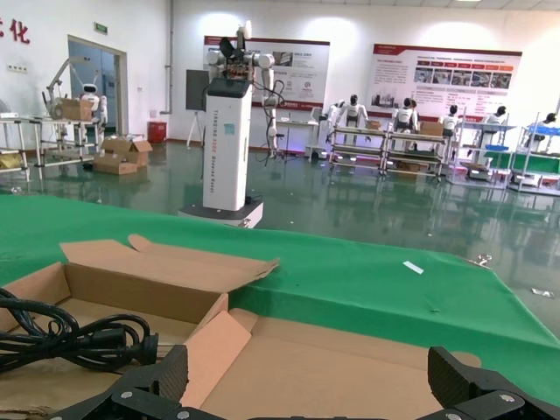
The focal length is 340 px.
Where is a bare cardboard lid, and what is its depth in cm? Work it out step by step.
Pixel: (108, 254)
Edges: (64, 252), (256, 279)
Span in pixels = √((256 − 64)² + (279 − 252)²) = 194 px
Actual span ≈ 30.3 cm
Distance = focal length × actual span ÷ span in pixels = 340 × 30.3 ÷ 194 = 53.1 cm
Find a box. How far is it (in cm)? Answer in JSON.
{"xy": [430, 129], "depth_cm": 578.1}
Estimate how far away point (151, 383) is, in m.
0.115
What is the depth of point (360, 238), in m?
3.053
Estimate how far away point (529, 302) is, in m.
2.190
